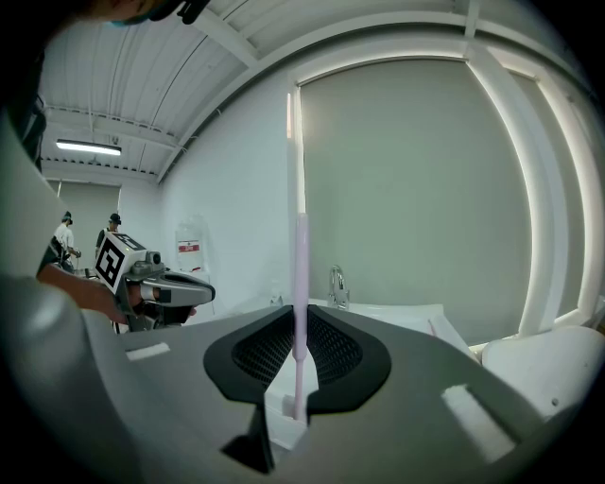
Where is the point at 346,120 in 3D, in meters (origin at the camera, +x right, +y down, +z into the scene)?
(0.277, -0.757, 0.747)

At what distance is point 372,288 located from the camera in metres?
0.708

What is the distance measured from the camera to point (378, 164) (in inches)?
26.93

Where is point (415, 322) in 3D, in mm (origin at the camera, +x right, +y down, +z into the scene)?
(478, 362, 464)

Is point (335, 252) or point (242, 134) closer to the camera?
point (335, 252)

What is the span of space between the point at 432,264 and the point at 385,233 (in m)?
0.296

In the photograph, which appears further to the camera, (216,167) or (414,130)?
(216,167)

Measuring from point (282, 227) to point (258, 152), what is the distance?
22.88 inches

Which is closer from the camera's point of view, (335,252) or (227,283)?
(335,252)

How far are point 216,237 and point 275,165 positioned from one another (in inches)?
31.54

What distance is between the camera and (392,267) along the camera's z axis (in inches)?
26.14

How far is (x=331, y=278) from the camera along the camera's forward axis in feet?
1.990

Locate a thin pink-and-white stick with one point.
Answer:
[301,254]

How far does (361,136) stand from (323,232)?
24.64 inches

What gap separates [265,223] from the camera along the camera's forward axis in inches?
33.80

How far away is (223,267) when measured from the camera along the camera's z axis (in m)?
1.089

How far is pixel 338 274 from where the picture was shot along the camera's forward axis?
1.659ft

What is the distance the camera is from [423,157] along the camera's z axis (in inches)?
22.26
